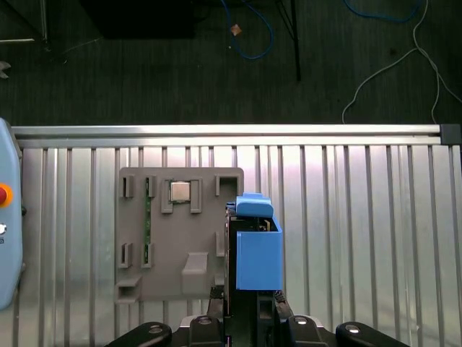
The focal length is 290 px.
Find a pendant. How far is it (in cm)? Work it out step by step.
Pixel: (8, 238)
Opposite edges: (12, 130), (12, 302)
Size in the image = 302 - 130 = 172 px
Actual size ~ 26.3 cm
Distance = focal length * actual size / size in the image = 290 * 26.3 / 172 = 44.3 cm
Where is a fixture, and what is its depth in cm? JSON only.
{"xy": [166, 246], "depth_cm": 46.7}
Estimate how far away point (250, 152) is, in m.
0.495
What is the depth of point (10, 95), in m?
1.271
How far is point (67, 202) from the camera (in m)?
0.469
